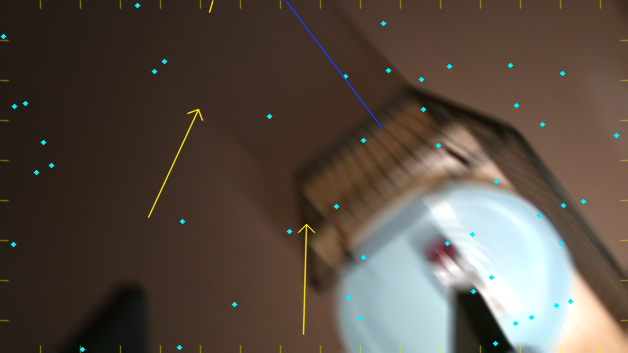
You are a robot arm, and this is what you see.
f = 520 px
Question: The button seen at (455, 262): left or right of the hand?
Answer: right

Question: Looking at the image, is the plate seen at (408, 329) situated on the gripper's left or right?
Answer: right

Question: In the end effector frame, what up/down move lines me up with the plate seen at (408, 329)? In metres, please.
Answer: 0.128 metres down

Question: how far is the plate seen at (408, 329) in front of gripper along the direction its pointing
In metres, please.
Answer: about 0.242 metres

